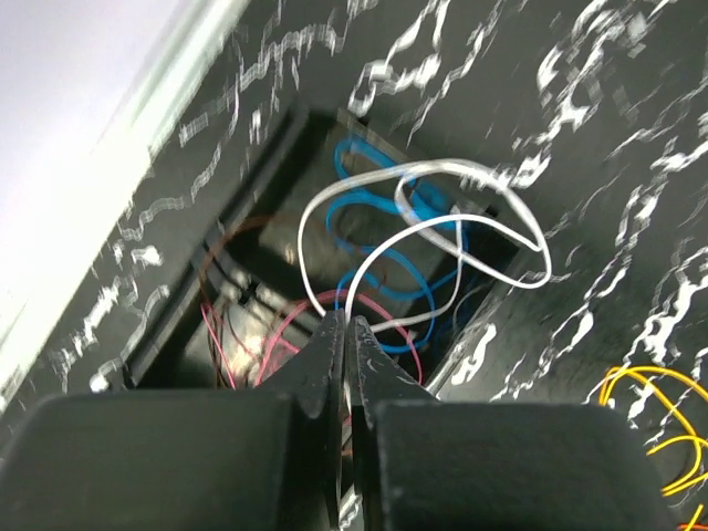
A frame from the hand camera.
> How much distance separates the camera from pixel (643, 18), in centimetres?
30.9 centimetres.
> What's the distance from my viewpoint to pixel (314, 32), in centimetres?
The camera is 31.6 centimetres from pixel (314, 32).
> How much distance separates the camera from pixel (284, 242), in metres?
Depth: 0.322 metres.
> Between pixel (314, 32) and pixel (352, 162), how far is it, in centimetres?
I'd say 10.0 centimetres.
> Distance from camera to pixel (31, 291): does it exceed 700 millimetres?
Nope
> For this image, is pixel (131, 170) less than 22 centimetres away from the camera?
Nope
